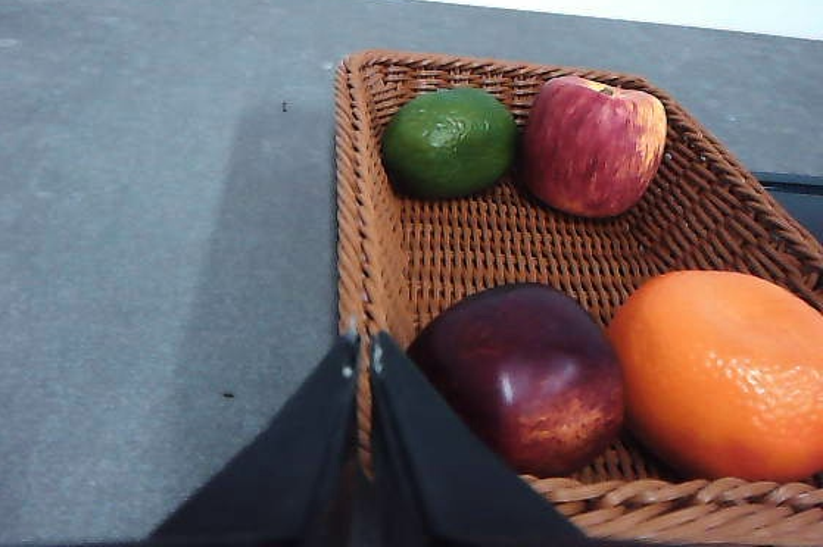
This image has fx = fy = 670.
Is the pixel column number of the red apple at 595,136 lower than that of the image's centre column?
No.
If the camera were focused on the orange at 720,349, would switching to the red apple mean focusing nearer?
No.
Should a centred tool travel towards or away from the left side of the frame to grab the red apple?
Away from.
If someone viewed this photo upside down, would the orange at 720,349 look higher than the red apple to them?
Yes.
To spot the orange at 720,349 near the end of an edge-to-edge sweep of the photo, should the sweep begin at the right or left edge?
Left.
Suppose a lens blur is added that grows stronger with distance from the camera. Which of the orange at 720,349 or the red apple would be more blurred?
The red apple.
